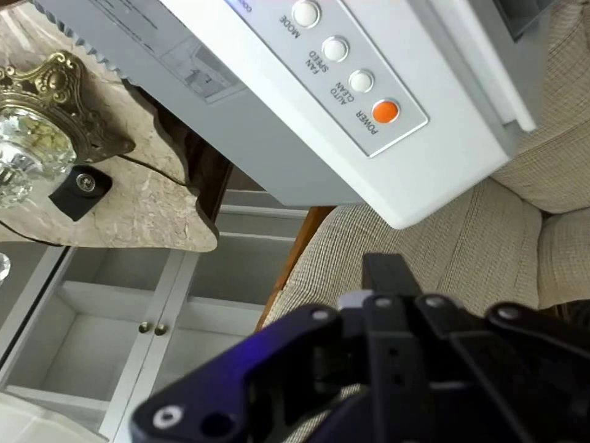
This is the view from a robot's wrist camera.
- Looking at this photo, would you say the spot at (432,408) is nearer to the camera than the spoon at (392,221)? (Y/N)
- not in frame
- Locate the pale veined tabletop with one point.
- (153,215)
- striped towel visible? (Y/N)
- N
- Where in the image do you see a control strip, and how far from the camera (in m)?
- (338,73), 0.266 m
- Looking at this photo, is the spot at (166,195) farther from the camera than the orange power button? (Y/N)
- Y
